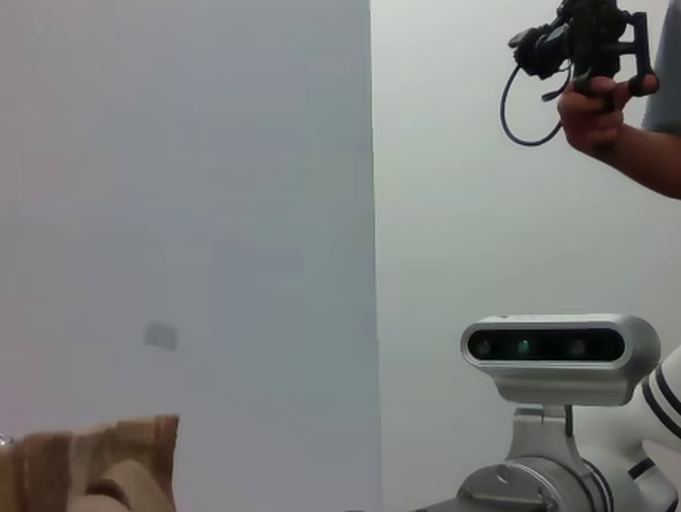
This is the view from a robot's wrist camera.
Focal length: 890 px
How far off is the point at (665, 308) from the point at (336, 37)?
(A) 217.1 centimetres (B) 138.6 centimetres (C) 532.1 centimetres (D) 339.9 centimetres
A
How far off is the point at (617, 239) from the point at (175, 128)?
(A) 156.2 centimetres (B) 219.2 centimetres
B
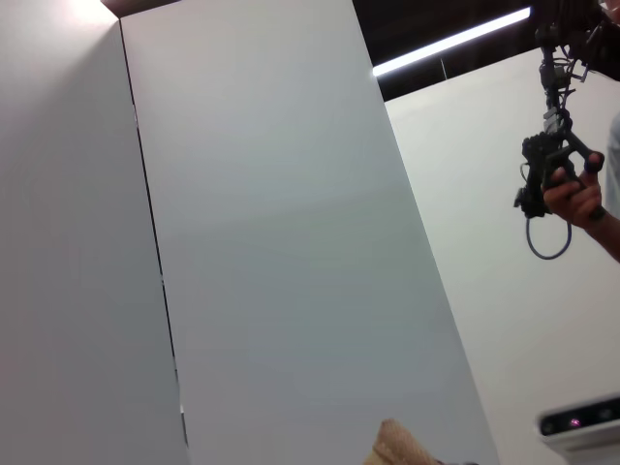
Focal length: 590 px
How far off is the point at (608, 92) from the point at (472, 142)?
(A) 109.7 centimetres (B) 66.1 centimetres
B
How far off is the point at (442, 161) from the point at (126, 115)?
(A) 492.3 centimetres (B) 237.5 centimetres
B
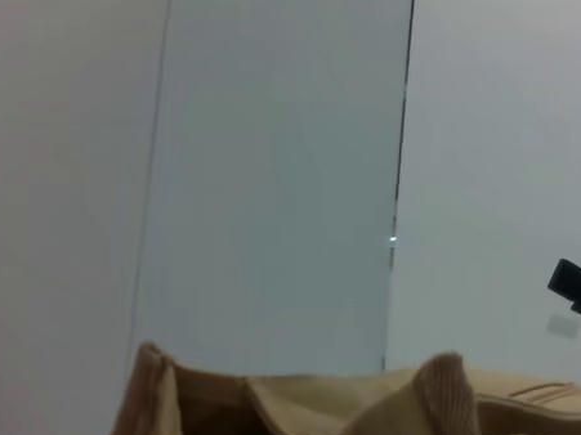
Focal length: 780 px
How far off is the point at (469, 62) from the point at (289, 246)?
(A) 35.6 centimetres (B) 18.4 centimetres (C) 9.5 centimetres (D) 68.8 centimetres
A
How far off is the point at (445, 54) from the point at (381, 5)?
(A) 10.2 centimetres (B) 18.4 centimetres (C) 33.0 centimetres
A
